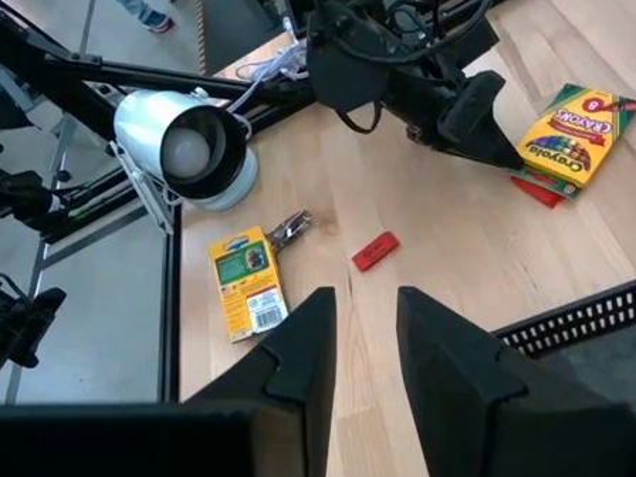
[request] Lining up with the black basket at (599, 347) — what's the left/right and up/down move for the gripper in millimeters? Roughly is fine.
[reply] 196 to the right, then 152 down
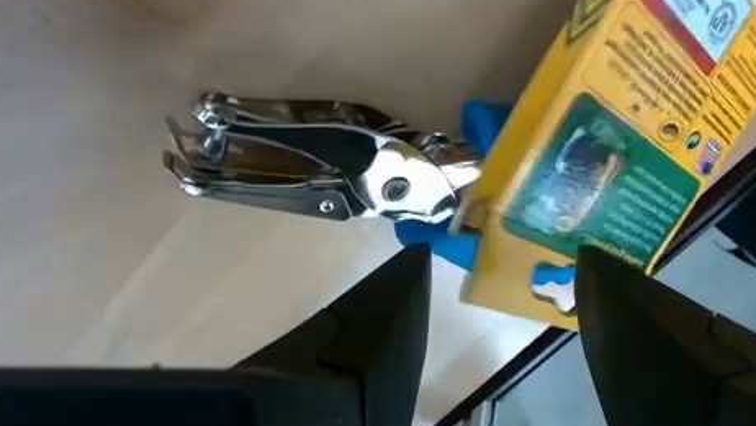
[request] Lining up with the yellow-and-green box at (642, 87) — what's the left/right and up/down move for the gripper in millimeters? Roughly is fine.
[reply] 37 to the right, then 31 up
